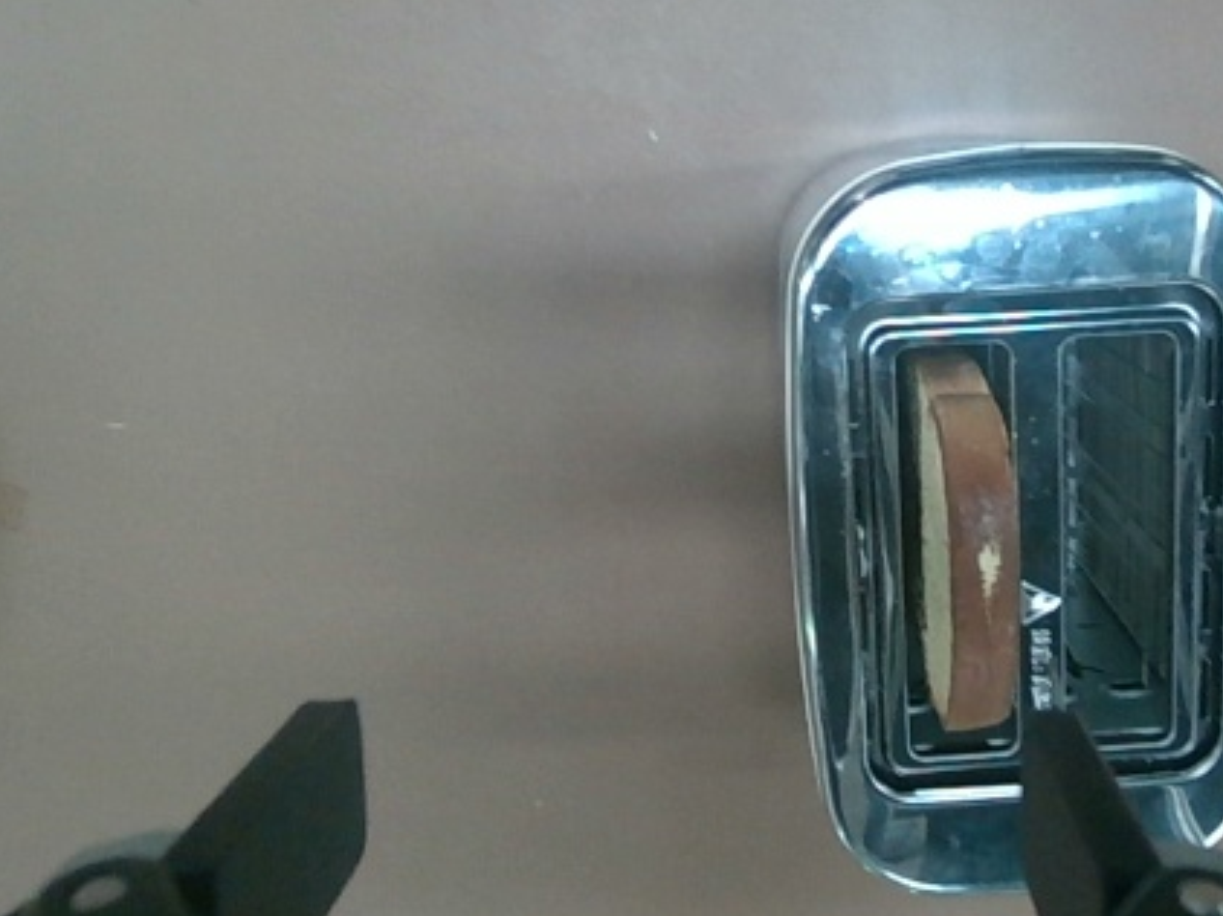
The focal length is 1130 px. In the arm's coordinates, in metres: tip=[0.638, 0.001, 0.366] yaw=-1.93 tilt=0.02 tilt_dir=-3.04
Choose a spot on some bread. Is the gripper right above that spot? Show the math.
Bread: pixel (963, 540)
Where the gripper would land: (739, 344)
Offset right in the picture ≈ 0.065 m
Offset up in the picture ≈ -0.019 m
Picture right, in the arm's axes = (cos(yaw), sin(yaw)) = (cos(-1.93), sin(-1.93)) = (-0.352, -0.936)
Picture up, in the arm's axes = (-sin(yaw), cos(yaw)) = (0.936, -0.352)
Move = offset right × picture right + offset up × picture up = 0.065 × (-0.352, -0.936) + (-0.019) × (0.936, -0.352) = (-0.041, -0.054) m
New position = tip + move = (0.638, 0.001) + (-0.041, -0.054) = (0.597, -0.053) m
Length of the move = √((-0.041)² + (-0.054)²) = 0.068 m
Lined up (within 0.02 m)? 0.068 ≥ 0.02, so no
